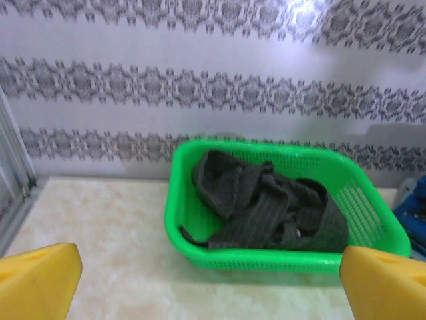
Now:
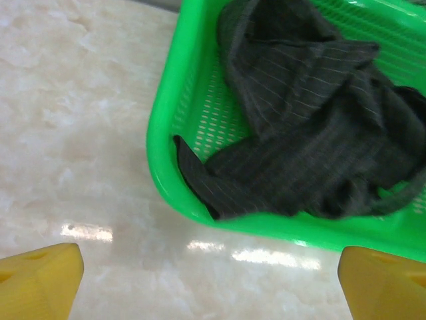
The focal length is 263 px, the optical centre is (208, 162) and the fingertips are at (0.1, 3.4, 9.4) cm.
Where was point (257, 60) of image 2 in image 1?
[215, 186]
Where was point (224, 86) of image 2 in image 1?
[204, 208]
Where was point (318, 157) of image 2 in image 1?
[260, 216]
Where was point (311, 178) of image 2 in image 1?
[260, 228]
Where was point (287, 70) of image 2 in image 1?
[229, 183]
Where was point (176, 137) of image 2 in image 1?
[180, 227]
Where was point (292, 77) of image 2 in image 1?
[232, 184]
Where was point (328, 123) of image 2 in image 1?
[259, 200]
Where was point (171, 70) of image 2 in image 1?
[170, 197]
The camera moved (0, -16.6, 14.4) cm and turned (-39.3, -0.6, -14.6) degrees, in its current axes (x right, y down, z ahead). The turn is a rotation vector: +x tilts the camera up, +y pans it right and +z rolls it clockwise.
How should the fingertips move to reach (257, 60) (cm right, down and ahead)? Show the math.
In image 1: (215, 186)
Lens distortion: small
Without the rotation = (215, 186) rotated by (39.3, 0.6, 14.6) degrees = (239, -12)
Disparity in y = -12 - 60 = -72 px
Pixels from centre = -12 - 162 = -174 px
Depth = (focal length * move down - pixels from centre * move ahead) / disparity = (263 * (-16.6) - (-174) * 14.4) / (-72) = (-4365.8 - (-2505.6)) / (-72) = -1860.2 / (-72) = 25.8 cm
Right of the camera = (x - centre x) * depth / focal length = (257 - 208) * 25.8 / 263 = 4.8 cm
Down from the camera = (y - centre y) * depth / focal length = (60 - 162) * 25.8 / 263 = -10.0 cm
From the fingertips = (right, down, depth) - fingertips = (4.8, -10.0, 25.8) - (0.1, 3.4, 9.4) = (4.7, -13.4, 16.4) cm
Between the fingers? no
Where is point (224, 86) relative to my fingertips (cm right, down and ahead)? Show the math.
In image 1: (204, 208)
Lens distortion: small
Without the rotation = (204, 208) rotated by (39.3, 0.6, 14.6) degrees = (219, 14)
Disparity in y = 14 - 86 = -72 px
Pixels from centre = 14 - 162 = -148 px
Depth = (focal length * move down - pixels from centre * move ahead) / disparity = (263 * (-16.6) - (-148) * 14.4) / (-72) = (-4365.8 - (-2131.2)) / (-72) = -2234.6 / (-72) = 31.0 cm
Right of the camera = (x - centre x) * depth / focal length = (224 - 208) * 31.0 / 263 = 1.9 cm
Down from the camera = (y - centre y) * depth / focal length = (86 - 162) * 31.0 / 263 = -9.0 cm
From the fingertips = (right, down, depth) - fingertips = (1.9, -9.0, 31.0) - (0.1, 3.4, 9.4) = (1.8, -12.4, 21.6) cm
Between the fingers? no
